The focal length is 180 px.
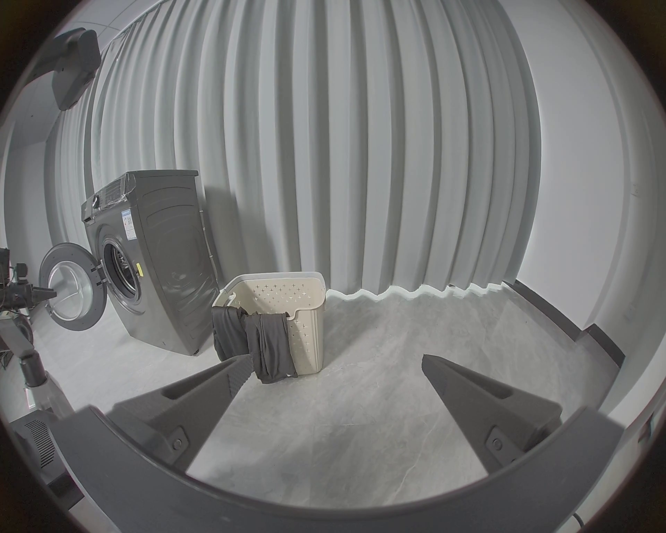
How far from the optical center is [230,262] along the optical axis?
1.07m

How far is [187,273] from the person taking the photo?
696mm

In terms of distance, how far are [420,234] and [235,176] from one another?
1108 mm

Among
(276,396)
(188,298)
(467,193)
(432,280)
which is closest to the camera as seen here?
(276,396)

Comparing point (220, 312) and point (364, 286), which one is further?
point (364, 286)

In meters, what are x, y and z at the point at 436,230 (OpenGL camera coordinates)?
(0.648, 0.220, -1.027)

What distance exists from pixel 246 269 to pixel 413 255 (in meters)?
1.08

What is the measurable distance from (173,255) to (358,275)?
1005 millimetres

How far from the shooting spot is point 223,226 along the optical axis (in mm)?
991

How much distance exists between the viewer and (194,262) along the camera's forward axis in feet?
2.44

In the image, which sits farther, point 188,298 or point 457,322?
point 457,322

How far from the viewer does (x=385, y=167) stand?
2.805 ft

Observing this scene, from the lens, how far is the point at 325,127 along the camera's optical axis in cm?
80.1

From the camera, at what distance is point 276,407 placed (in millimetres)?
526

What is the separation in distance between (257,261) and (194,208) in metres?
0.49

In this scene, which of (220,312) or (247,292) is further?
(247,292)

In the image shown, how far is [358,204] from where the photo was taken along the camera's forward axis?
96.0 cm

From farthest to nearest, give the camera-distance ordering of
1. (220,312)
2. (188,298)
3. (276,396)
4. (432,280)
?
(432,280) > (188,298) > (276,396) > (220,312)

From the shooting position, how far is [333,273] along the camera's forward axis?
45.79 inches

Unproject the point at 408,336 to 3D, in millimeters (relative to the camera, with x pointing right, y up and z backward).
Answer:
(384, -360, -848)

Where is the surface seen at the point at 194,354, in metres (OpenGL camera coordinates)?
(-0.695, -0.442, -0.703)

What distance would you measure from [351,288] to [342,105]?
3.474ft

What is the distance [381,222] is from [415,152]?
44.2 cm
